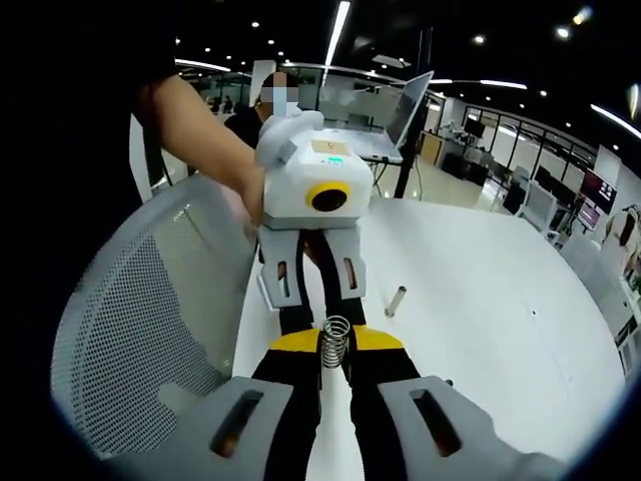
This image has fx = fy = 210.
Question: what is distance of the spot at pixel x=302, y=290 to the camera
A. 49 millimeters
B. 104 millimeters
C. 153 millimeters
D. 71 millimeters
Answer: C

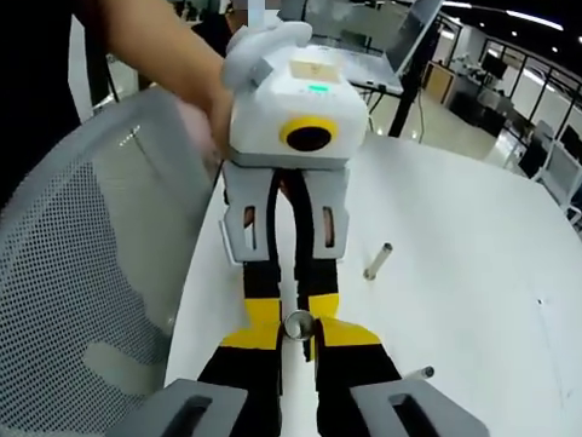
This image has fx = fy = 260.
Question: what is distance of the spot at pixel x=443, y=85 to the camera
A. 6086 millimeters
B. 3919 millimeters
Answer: B

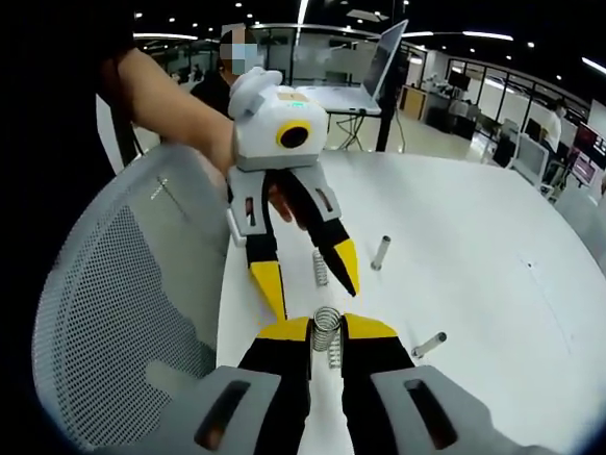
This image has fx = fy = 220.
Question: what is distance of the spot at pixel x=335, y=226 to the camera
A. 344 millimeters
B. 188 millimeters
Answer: B

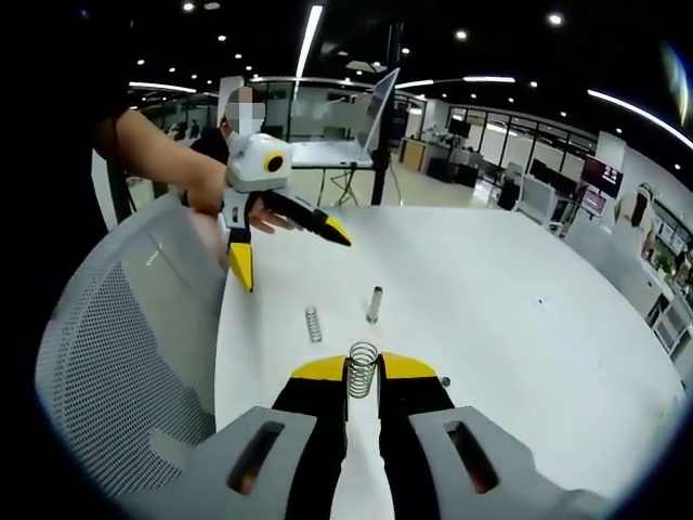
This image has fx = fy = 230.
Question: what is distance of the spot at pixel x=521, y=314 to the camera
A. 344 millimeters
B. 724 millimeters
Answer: A

